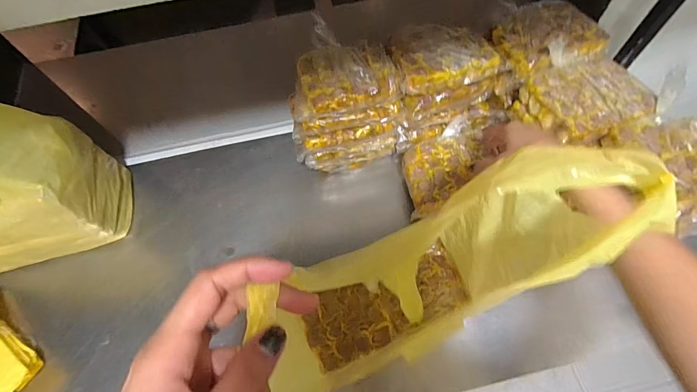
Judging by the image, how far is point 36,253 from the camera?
1.776 ft

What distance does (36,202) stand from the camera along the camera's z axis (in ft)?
1.495

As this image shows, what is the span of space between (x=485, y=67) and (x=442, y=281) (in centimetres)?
31.5

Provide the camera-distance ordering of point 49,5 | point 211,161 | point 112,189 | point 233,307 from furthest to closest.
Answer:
1. point 211,161
2. point 112,189
3. point 49,5
4. point 233,307

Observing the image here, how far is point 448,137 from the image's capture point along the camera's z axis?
1.908 feet

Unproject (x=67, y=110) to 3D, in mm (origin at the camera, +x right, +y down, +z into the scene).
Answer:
(-576, -175, 739)

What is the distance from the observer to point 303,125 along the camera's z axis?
53.2 centimetres

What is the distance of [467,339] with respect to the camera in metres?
0.505

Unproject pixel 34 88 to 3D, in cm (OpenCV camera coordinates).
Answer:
(-61.7, -21.0, 70.7)

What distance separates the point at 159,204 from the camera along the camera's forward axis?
24.74 inches

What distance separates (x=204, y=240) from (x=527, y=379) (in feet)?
3.639

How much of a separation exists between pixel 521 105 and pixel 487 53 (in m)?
0.091

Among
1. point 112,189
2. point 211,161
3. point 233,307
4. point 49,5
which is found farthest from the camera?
point 211,161

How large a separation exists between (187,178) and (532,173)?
56.4cm

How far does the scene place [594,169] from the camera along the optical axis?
0.240 m

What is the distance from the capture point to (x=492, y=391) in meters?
1.147

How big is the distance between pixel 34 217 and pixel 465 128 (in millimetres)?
623

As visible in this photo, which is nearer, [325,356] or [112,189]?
[325,356]

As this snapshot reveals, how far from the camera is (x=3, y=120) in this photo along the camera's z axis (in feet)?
1.352

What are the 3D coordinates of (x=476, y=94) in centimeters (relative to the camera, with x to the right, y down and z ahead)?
(19.5, -15.5, 55.1)

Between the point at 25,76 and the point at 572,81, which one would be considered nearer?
the point at 572,81

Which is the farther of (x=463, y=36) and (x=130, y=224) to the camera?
(x=130, y=224)

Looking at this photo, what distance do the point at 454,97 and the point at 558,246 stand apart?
0.949 feet
